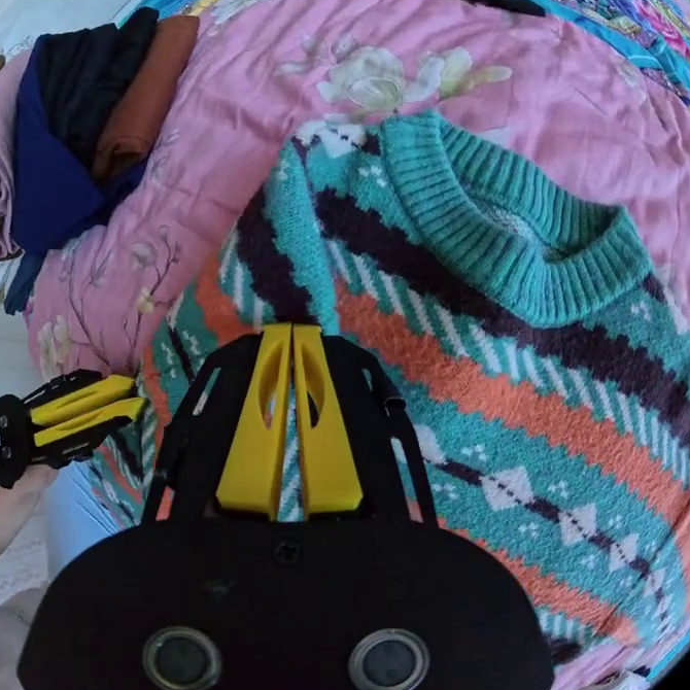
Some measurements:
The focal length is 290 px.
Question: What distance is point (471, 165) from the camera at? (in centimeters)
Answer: 13 cm.

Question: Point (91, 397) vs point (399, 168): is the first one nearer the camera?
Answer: No.

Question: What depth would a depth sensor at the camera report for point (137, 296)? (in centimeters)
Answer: 22 cm.

